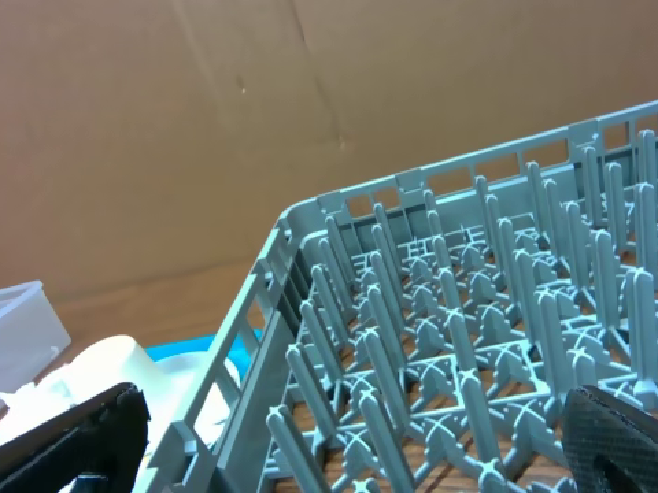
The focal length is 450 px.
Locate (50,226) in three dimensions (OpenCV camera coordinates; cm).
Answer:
(-45.9, -3.3, 75.5)

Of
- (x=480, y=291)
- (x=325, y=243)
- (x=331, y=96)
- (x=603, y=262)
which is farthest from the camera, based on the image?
(x=331, y=96)

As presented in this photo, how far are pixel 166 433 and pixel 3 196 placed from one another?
68.8cm

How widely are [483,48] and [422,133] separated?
11.9 cm

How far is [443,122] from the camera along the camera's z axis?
0.552 metres

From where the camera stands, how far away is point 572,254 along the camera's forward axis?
0.366m

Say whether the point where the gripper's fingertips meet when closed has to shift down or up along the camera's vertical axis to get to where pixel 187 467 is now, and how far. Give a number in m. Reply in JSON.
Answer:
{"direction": "down", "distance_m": 0.092}

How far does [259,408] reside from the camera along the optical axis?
0.337m

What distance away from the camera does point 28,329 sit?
0.577 meters

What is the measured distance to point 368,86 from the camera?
0.551 meters

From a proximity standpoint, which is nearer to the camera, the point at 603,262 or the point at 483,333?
the point at 603,262

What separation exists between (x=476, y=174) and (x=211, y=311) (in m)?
0.369

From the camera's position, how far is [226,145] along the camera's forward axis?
0.625 meters

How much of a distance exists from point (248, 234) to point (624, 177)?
1.627 feet

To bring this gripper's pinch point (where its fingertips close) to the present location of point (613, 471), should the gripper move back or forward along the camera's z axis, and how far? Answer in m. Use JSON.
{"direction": "back", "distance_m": 0.018}

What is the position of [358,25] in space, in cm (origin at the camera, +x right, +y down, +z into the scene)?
(3.5, -26.2, 52.1)

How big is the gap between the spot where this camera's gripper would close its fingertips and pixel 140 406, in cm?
4.5

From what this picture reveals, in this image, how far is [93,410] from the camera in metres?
0.080

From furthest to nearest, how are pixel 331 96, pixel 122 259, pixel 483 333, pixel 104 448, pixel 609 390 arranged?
pixel 122 259 → pixel 331 96 → pixel 483 333 → pixel 609 390 → pixel 104 448

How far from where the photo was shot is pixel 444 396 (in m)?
0.332

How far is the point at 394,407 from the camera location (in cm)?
30.5

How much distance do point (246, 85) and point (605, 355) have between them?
1.645 feet

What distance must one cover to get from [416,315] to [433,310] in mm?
19

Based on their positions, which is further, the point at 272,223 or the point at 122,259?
the point at 122,259

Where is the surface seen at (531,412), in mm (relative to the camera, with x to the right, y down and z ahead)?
(120, 99, 257)

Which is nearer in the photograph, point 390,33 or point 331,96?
point 390,33

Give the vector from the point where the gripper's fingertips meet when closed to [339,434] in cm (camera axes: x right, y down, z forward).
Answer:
(0.3, 10.3, 22.9)
